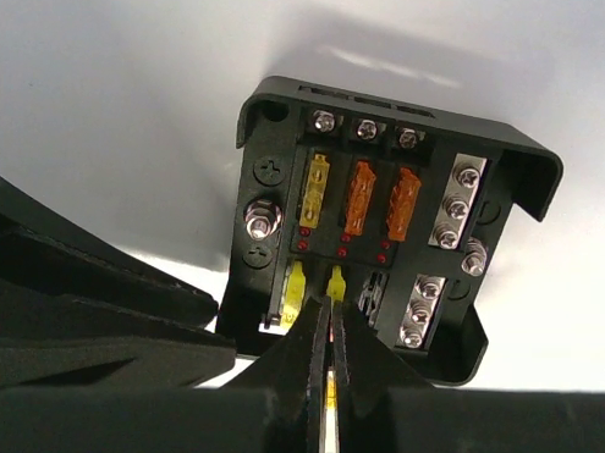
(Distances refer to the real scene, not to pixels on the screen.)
Q1. Give an estimate of the distance between the spot at pixel <80, 243> and the spot at pixel <49, 274>.
A1. 0.4 inches

Q2. how far between the spot at pixel <436, 315> and the spot at pixel <67, 275>
1) 2.6 inches
2) 1.0 inches
3) 1.6 inches
4) 4.2 inches
A2. 4

Q3. Let me know the depth of the spot at pixel <436, 315>.
1) 5.9 inches
2) 9.6 inches
3) 3.7 inches
A3. 1

